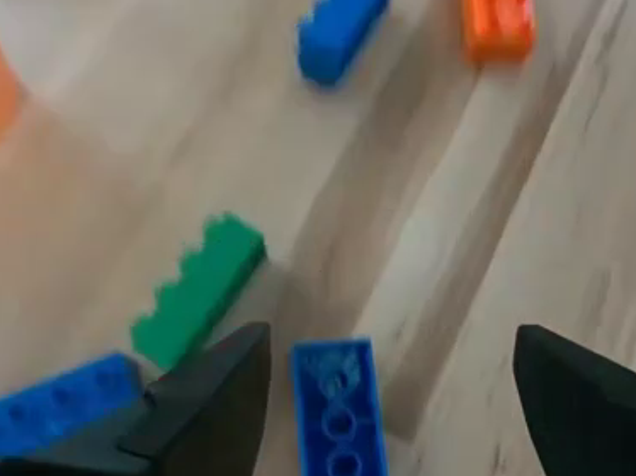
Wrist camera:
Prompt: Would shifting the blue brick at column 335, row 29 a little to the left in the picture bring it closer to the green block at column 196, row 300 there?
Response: Yes.

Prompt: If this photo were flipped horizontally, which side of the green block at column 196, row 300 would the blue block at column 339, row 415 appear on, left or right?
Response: Left.

